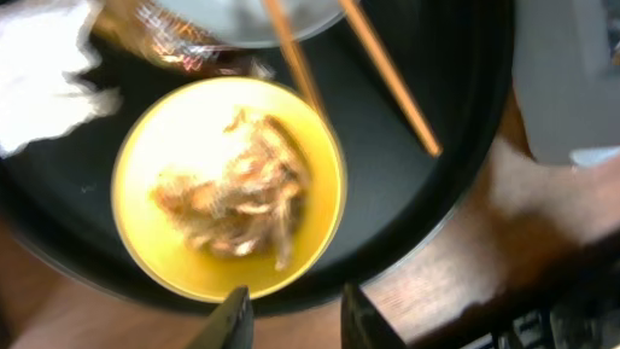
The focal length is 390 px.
<question>How far must you still advance to be level with the white napkin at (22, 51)?</question>
<answer>123 mm</answer>
<question>To center the gold-brown wrapper at (136, 25) on the gripper's axis, what sideways and vertical motion is required?</question>
<answer>left 83 mm and up 49 mm</answer>
<question>what's the in-plane offset to the white napkin from the tool tip's line</question>
<answer>left 135 mm and up 40 mm</answer>
<question>The round black tray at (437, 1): lateral and vertical shift needed to align the TCP?</question>
<answer>right 100 mm and up 56 mm</answer>
<question>how far in front of the tool tip is the gold-brown wrapper at (136, 25), along the approach</question>
<answer>141 mm</answer>
